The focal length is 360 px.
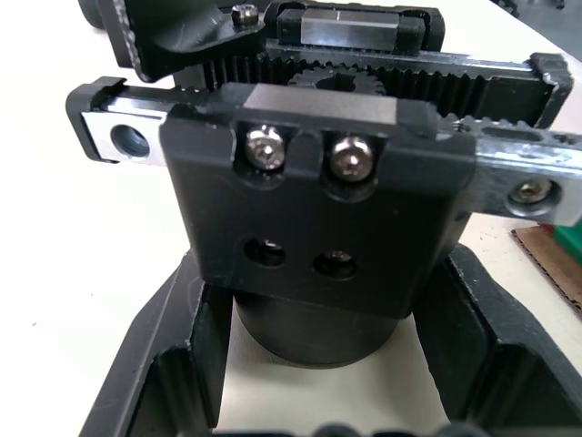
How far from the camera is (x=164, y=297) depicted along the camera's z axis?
6.7 centimetres

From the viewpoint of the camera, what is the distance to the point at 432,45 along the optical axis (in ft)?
0.250

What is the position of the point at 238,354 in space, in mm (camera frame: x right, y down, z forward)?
(-12, 35, 90)

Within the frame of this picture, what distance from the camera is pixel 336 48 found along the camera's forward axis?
7.2 centimetres

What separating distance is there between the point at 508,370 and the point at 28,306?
0.372 feet

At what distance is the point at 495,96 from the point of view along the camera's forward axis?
66 mm

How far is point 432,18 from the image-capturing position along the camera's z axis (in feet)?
0.244

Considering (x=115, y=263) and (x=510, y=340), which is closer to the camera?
(x=510, y=340)

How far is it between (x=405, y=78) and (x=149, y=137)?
0.049 m

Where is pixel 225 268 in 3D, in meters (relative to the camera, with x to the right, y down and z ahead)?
(-0.011, 0.009, 0.061)

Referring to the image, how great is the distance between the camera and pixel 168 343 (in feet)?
0.188

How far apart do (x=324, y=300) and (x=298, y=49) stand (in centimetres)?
5.1

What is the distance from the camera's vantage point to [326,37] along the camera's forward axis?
7.1 centimetres

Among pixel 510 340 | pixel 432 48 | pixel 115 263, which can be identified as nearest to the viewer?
pixel 510 340

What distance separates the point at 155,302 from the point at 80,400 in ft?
0.118

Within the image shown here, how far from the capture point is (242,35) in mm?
66

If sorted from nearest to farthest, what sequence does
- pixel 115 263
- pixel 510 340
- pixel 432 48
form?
pixel 510 340 < pixel 432 48 < pixel 115 263

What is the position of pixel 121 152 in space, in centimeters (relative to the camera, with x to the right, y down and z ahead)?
(-3.1, -1.2, 6.5)

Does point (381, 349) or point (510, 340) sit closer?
point (510, 340)

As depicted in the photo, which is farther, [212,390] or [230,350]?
[230,350]

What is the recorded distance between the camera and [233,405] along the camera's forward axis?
82 millimetres

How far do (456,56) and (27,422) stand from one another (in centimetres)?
11.9
